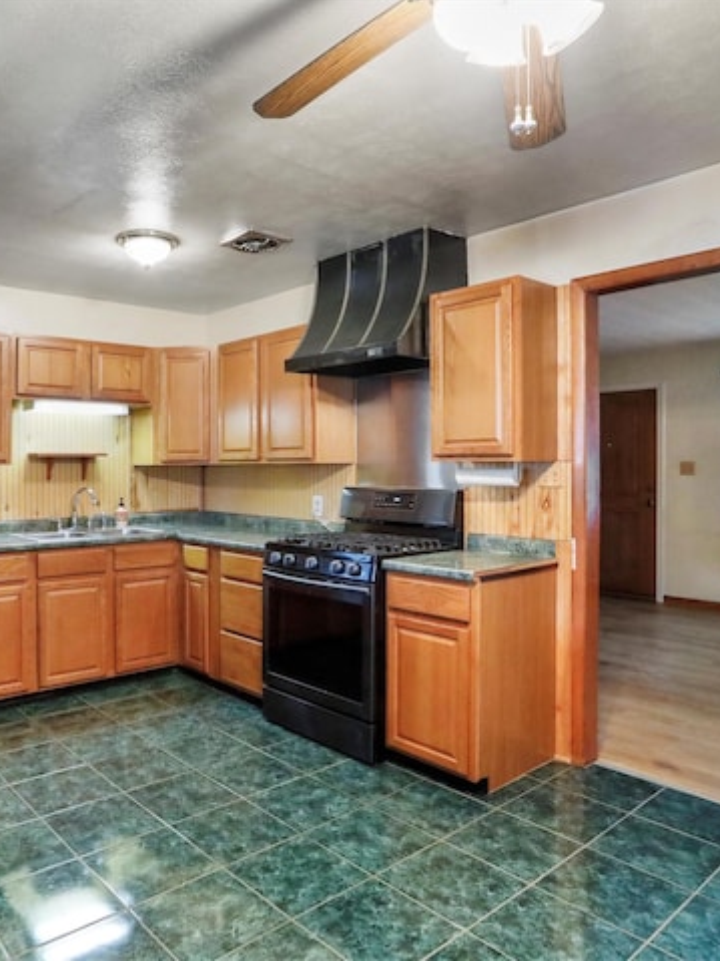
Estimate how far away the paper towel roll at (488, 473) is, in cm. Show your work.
Opposite edges: (454, 474), (521, 475)
Real span ≈ 32.6 cm
Apparent span = √((521 - 454)² + (475 - 474)²) = 67 px
Focal length ≈ 700 px
Distance from the camera = focal length · real span / apparent span = 700 · 32.6 / 67 = 340.6 cm
